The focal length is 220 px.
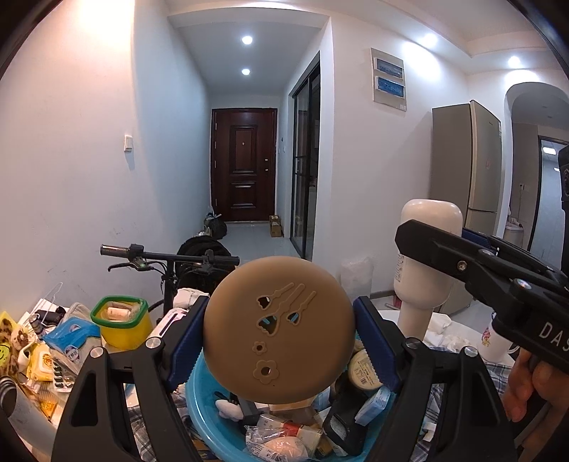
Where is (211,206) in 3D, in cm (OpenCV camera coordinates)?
(-134.2, -62.0, 383.4)

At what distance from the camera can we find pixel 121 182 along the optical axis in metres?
0.889

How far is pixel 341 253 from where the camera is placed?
1.599m

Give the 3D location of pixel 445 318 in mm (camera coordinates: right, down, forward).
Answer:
(446, 218, 456)

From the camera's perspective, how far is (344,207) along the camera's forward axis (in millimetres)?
1485

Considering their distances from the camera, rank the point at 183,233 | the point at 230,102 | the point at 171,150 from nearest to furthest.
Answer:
the point at 171,150 → the point at 183,233 → the point at 230,102

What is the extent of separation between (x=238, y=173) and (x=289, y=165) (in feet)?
3.951

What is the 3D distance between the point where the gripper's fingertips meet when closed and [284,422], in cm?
22.3

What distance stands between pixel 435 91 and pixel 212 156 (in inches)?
139.30

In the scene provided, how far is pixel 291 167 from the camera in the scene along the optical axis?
9.758 ft

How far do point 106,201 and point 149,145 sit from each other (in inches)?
24.45

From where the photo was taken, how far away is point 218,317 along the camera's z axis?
0.094 metres

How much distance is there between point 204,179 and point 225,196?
71.3 cm

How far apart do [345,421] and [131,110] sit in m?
1.499

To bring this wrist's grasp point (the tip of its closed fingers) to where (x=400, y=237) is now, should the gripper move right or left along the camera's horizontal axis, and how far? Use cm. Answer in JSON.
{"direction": "right", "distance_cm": 6.0}

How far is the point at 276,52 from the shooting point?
5.811ft

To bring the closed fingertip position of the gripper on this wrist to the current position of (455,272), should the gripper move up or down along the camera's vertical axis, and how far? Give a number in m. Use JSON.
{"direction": "up", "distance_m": 0.020}

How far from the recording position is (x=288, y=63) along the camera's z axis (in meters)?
2.036

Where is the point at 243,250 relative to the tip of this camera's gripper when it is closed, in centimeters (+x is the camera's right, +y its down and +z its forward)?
(-53.4, 10.7, 273.9)

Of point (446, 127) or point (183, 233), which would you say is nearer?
point (446, 127)

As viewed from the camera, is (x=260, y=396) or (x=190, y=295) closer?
(x=260, y=396)

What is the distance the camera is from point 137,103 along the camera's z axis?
0.897 meters

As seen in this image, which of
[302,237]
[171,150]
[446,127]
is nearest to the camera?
[446,127]

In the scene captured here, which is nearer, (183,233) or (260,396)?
(260,396)

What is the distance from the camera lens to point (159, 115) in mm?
1257

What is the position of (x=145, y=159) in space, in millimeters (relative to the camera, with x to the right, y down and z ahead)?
(-909, -529, 1161)

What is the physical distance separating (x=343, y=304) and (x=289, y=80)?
11.048ft
